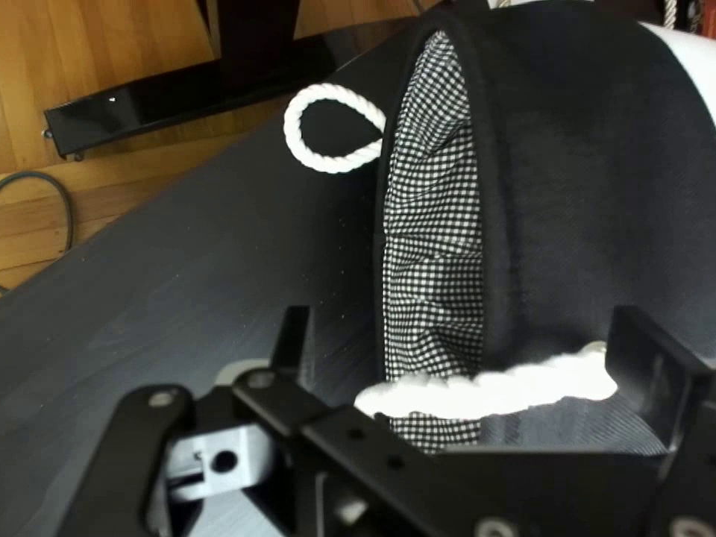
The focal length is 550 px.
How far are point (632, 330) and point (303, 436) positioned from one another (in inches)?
3.95

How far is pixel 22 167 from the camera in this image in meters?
0.91

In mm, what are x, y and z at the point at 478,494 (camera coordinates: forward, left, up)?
(76, -17, -31)

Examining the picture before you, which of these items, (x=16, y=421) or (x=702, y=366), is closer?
(x=702, y=366)

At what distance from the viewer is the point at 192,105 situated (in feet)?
2.76

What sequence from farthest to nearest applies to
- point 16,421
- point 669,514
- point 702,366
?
point 16,421 > point 702,366 > point 669,514

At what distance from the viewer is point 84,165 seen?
3.016ft

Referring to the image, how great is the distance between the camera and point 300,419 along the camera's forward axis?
97 millimetres

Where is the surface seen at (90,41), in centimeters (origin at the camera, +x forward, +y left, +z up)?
(94.7, 46.3, 39.3)

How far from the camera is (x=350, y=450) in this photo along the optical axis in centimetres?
8.7

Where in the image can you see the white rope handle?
[485,393]

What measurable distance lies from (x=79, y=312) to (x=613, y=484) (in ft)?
1.68

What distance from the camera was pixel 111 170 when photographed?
3.041 feet

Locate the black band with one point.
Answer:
(611,187)

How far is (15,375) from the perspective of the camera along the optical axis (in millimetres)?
492

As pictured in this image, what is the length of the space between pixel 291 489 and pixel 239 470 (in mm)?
19

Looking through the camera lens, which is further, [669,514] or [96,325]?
[96,325]

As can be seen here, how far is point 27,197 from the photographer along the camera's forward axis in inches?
35.49
